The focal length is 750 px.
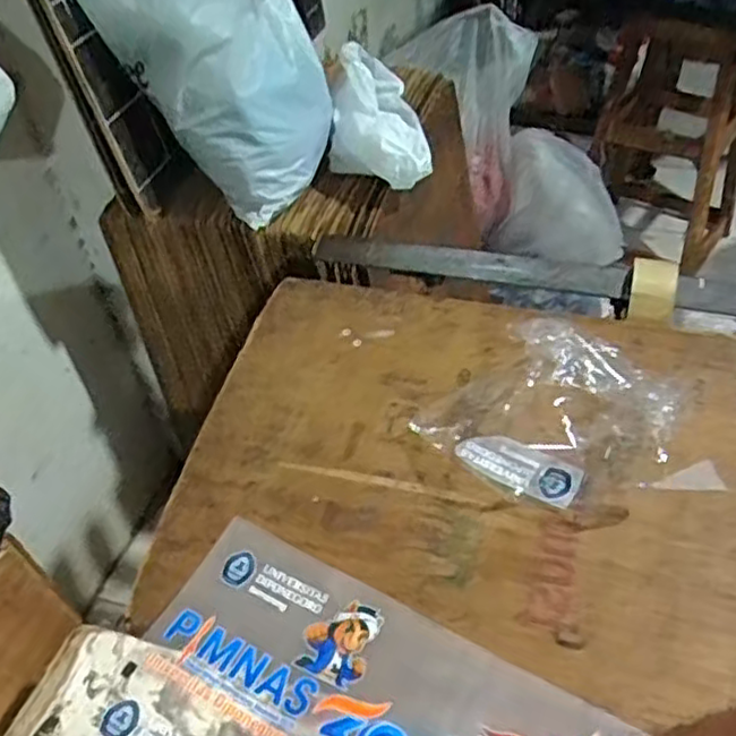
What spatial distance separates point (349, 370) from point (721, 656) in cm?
44.5

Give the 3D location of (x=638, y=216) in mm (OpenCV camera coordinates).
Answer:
(855, -478, 2384)

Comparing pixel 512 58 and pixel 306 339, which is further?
pixel 512 58

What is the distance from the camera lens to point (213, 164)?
1.059 m

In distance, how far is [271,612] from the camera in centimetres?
68.3

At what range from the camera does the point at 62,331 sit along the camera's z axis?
4.573ft

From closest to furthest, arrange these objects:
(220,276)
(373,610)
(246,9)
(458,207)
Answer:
(373,610), (246,9), (220,276), (458,207)

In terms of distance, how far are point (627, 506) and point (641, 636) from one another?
0.381ft

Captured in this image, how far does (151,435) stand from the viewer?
5.426 feet

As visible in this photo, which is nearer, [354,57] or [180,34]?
[180,34]

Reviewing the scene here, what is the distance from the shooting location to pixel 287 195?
3.434 feet

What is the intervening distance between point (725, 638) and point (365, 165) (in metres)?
0.766

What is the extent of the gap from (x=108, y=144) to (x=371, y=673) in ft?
2.533

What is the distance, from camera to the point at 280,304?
2.922ft

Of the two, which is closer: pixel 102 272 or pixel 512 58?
pixel 102 272

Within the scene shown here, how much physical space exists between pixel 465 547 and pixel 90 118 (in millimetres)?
743

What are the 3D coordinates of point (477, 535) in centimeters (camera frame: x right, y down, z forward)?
(10.3, 15.7, 70.7)

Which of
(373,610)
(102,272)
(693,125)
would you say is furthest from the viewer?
(693,125)

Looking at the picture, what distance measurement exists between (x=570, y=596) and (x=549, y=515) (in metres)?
0.076

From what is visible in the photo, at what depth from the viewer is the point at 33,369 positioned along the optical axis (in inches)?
52.89

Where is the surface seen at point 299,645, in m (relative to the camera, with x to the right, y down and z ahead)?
(-0.059, 0.241, 0.652)

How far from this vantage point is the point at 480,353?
836mm

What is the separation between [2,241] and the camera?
1.262 m
